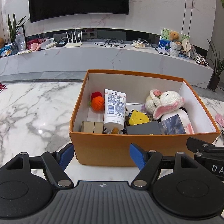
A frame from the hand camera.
farther object (the yellow toy at pixel (138, 118) | the orange cardboard box at pixel (107, 148)): the yellow toy
farther target (the dark box at pixel (143, 130), the orange crocheted ball at pixel (97, 103)): the orange crocheted ball
the white lotion tube at pixel (114, 109) camera distance: 11 inches
pixel (68, 34) observed depth: 51 inches
pixel (119, 101) distance from lens: 12 inches
real distance the orange crocheted ball at pixel (97, 103) to the yellow toy at pixel (138, 118): 5 inches
front-most of pixel (131, 45), pixel (1, 100): pixel (1, 100)
